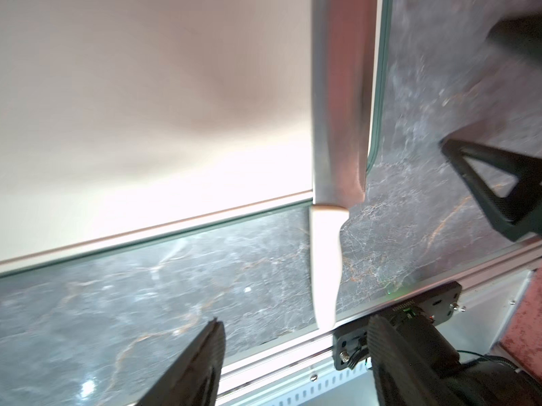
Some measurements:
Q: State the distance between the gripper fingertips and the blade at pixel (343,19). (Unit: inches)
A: 6.3 in away.
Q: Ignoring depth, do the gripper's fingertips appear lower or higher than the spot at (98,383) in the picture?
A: The gripper's fingertips are higher in the picture.
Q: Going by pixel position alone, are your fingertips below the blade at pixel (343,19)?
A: Yes.
